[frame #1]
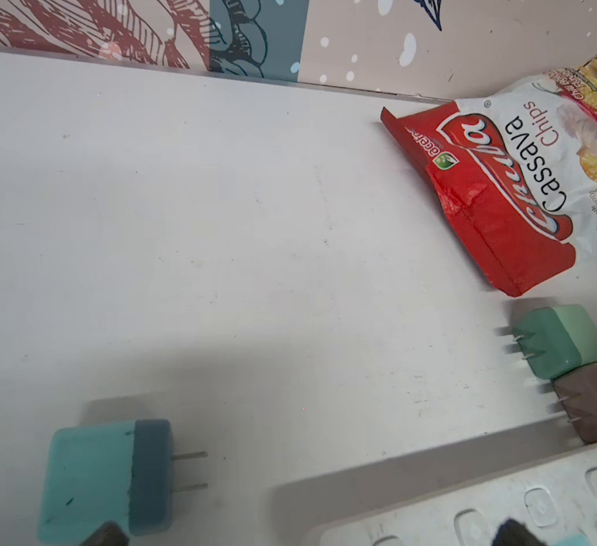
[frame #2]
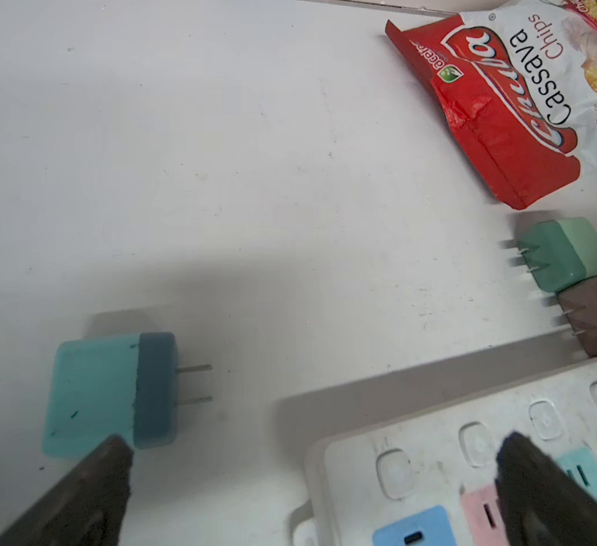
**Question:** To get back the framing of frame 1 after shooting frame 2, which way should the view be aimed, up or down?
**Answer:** up

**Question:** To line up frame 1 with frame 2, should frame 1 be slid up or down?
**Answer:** up

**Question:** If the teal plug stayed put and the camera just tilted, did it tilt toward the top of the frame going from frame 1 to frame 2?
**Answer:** no

